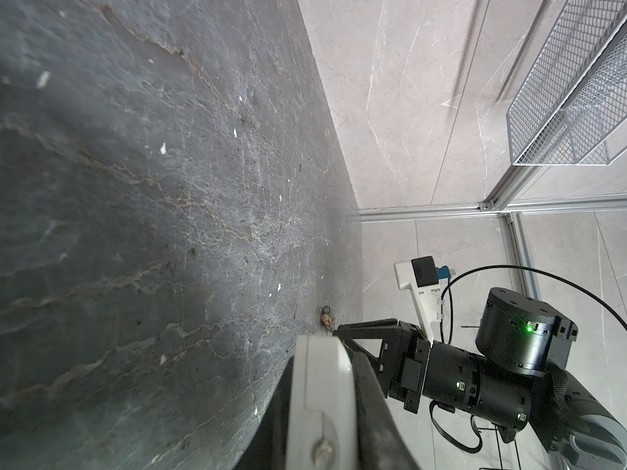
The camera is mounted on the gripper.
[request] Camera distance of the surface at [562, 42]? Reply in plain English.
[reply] I'd say 0.287 m.
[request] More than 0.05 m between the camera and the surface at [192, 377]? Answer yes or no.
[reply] yes
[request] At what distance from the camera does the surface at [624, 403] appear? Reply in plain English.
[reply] 0.608 m.
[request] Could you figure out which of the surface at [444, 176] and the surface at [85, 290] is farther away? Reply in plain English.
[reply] The surface at [444, 176], by depth.
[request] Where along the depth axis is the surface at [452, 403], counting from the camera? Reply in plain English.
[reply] About 0.272 m.
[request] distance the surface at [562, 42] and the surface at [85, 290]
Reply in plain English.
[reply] Estimated: 0.479 m.
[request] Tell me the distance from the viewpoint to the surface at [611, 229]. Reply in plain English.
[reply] 0.707 m, roughly.
